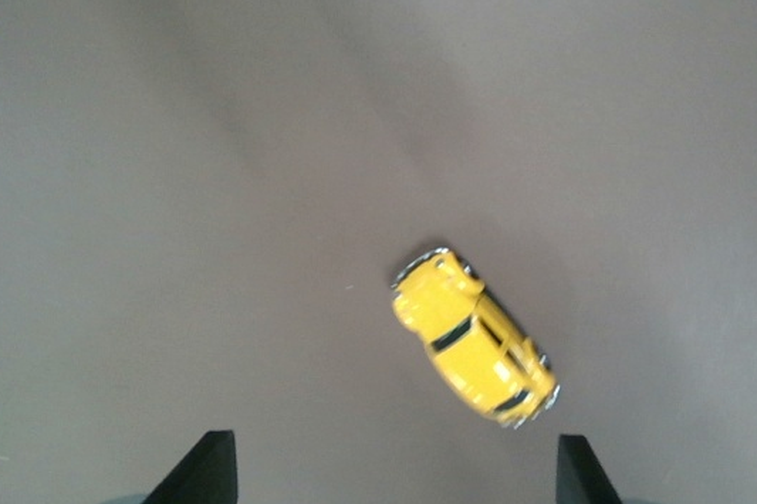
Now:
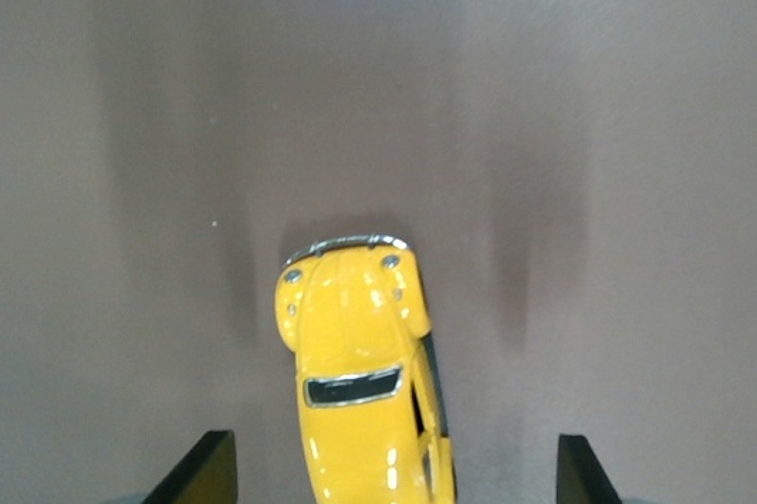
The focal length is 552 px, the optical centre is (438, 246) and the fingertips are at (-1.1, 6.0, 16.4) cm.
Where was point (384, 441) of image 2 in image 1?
[481, 355]
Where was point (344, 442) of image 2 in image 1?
[463, 365]
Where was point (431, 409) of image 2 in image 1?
[502, 327]
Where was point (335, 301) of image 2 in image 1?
[423, 297]
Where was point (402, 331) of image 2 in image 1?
[465, 295]
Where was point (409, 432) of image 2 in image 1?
[491, 345]
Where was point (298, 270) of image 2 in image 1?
[399, 290]
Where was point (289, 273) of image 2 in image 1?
[395, 295]
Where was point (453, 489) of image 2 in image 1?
[543, 362]
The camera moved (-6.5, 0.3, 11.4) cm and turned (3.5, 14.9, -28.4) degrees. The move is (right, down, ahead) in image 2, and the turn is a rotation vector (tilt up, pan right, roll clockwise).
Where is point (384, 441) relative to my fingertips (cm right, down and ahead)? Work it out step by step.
In image 1: (481, 355)
Lens distortion: small
Without the rotation = (481, 355) rotated by (-3.5, -14.9, 28.4) degrees = (273, 364)
Parallax in x = 273 - 384 = -111 px
Pixels from centre = 273 - 438 = -165 px
Depth = (focal length × move right - pixels from centre × move ahead) / parallax = (552 × (-6.5) - (-165) × 11.4) / (-111) = (-3588 - (-1881)) / (-111) = -1707 / (-111) = 15.4 cm
Right of the camera = (x - centre x) × depth / focal length = (384 - 438) × 15.4 / 552 = -1.5 cm
Down from the camera = (y - centre y) × depth / focal length = (441 - 246) × 15.4 / 552 = 5.4 cm
From the fingertips = (right, down, depth) - fingertips = (-1.5, 5.4, 15.4) - (-1.1, 6.0, 16.4) = (-0.4, -0.6, -1.0) cm
Between the fingers? yes
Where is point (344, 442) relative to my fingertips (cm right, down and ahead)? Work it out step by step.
In image 1: (463, 365)
Lens distortion: small
Without the rotation = (463, 365) rotated by (-3.5, -14.9, 28.4) degrees = (251, 366)
Parallax in x = 251 - 344 = -93 px
Pixels from centre = 251 - 438 = -187 px
Depth = (focal length × move right - pixels from centre × move ahead) / parallax = (552 × (-6.5) - (-187) × 11.4) / (-93) = (-3588 - (-2131.8)) / (-93) = -1456.2 / (-93) = 15.7 cm
Right of the camera = (x - centre x) × depth / focal length = (344 - 438) × 15.7 / 552 = -2.7 cm
Down from the camera = (y - centre y) × depth / focal length = (442 - 246) × 15.7 / 552 = 5.6 cm
From the fingertips = (right, down, depth) - fingertips = (-2.7, 5.6, 15.7) - (-1.1, 6.0, 16.4) = (-1.6, -0.4, -0.7) cm
Between the fingers? yes
